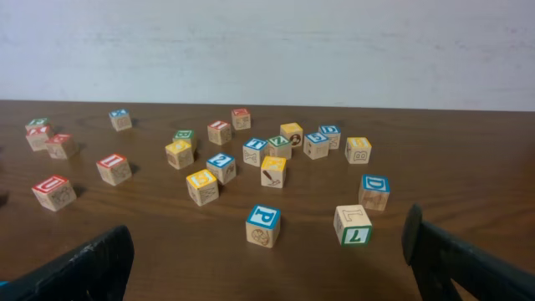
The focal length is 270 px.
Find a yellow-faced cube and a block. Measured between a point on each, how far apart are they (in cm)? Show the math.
Yellow-faced cube: at (201, 181), depth ≈ 34.3 cm
Block: at (262, 224), depth ≈ 28.1 cm
Offset across the image ≈ 8.6 cm
Depth offset = 34.3 - 28.1 = 6.2 cm
Distance = sqrt(offset across the image^2 + depth offset^2) = sqrt(8.6^2 + 6.2^2) = 10.6 cm
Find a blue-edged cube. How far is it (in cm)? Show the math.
Pixel: (374, 192)
Edges: (371, 209), (377, 175)
Apparent size = sqrt((377 - 371)^2 + (209 - 175)^2) = 35 px
True size ≈ 4.3 cm
Depth = focal length * true size / apparent size = 270 * 4.3 / 35 = 33.2 cm
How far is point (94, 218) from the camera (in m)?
0.332
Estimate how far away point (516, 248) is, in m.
0.289
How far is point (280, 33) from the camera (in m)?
0.535
